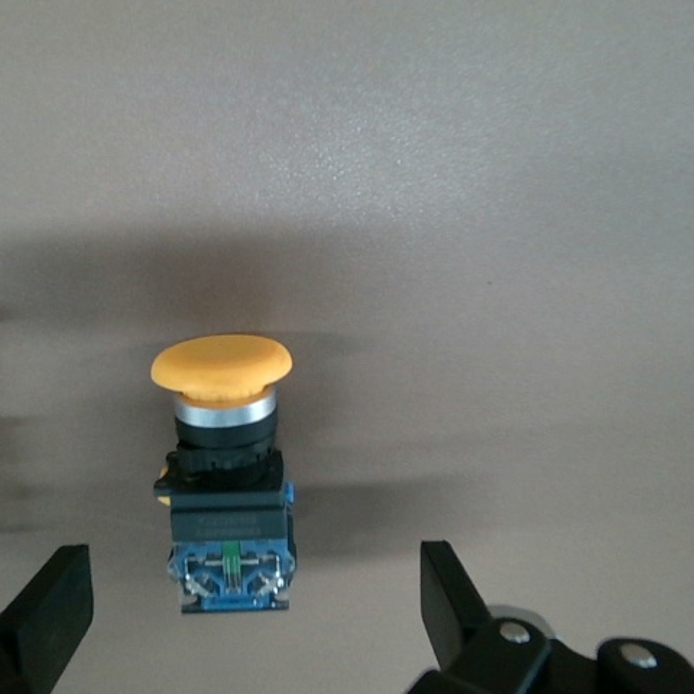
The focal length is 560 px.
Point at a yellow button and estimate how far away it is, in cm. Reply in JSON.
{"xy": [217, 367], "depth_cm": 15.3}
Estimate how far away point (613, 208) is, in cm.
17.0
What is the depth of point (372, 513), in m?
0.191
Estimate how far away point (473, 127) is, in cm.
16.3
